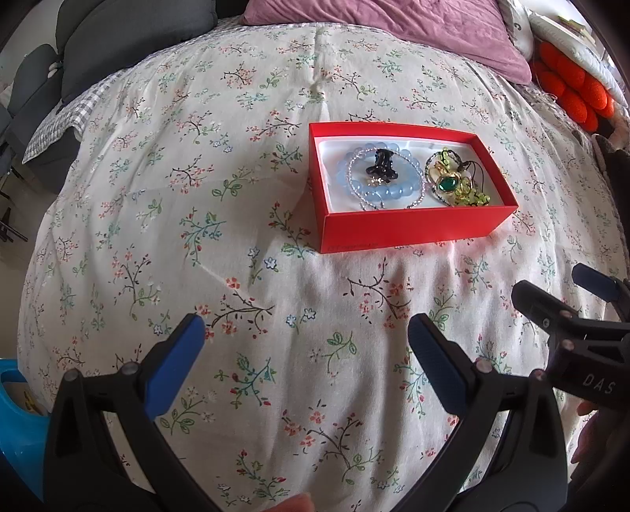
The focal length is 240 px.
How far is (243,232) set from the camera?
0.194m

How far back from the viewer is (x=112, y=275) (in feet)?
0.594

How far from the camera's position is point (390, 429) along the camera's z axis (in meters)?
0.130

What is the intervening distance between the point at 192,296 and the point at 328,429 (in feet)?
0.470

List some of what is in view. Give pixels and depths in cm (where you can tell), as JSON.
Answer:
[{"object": "open red box", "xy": [414, 228], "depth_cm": 16.6}, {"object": "pale blue bead bracelet", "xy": [384, 193]}, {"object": "floral quilt", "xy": [236, 196], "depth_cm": 20.9}]

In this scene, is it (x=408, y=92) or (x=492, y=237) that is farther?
(x=408, y=92)

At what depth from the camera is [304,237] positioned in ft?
0.637

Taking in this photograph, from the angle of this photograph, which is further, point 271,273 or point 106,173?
point 106,173

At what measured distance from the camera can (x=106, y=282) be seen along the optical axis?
17.8 centimetres

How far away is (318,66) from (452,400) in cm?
38.5

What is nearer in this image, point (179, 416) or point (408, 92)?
point (179, 416)

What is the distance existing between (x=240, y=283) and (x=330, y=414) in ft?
0.385

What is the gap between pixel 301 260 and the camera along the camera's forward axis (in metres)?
0.186

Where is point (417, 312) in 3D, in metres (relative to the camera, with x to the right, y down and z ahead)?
(0.088, 0.050, 0.170)

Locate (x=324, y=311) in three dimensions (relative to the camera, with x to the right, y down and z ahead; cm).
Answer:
(1.5, 4.6, 17.3)

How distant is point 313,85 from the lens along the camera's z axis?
0.911 feet

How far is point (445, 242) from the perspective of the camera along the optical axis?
0.194 meters

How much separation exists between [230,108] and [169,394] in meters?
0.310
